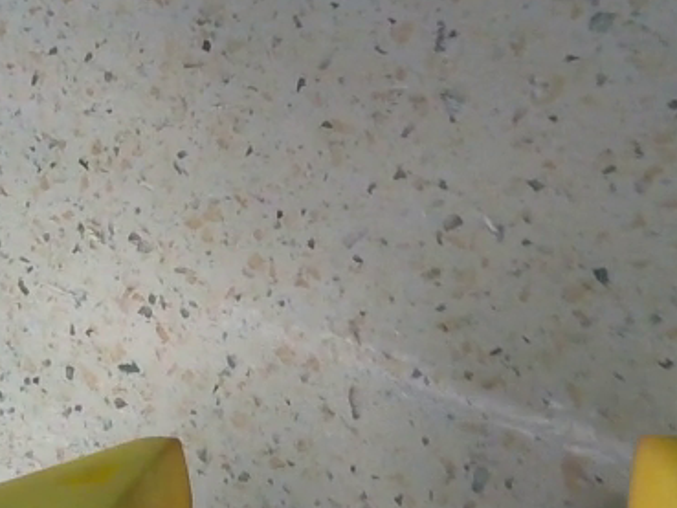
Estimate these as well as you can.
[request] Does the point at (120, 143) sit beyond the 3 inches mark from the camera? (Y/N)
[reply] Y
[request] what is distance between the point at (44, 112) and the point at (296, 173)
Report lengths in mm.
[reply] Roughly 64 millimeters
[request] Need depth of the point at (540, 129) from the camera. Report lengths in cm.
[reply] Roughly 11.2 centimeters
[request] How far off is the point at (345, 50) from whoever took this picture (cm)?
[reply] Roughly 12.5 centimeters
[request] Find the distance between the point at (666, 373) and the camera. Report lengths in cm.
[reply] Roughly 11.0 centimeters
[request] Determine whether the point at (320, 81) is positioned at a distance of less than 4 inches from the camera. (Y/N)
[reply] N
